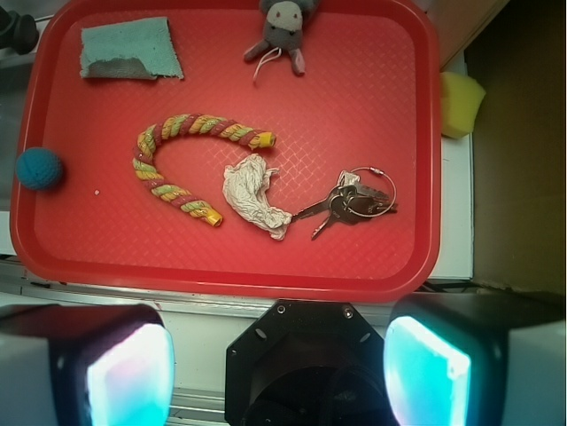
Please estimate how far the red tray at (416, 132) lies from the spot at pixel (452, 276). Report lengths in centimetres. I'd say 15.6 cm.
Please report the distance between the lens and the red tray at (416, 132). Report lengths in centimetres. Somewhere near 30.5 cm.
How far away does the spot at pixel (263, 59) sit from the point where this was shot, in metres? I'd say 0.315 m.
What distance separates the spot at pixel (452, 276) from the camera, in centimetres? 29.8 cm from the camera.
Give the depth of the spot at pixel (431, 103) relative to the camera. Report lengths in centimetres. Roughly 29.0 cm.
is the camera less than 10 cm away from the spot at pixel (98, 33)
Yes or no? No.
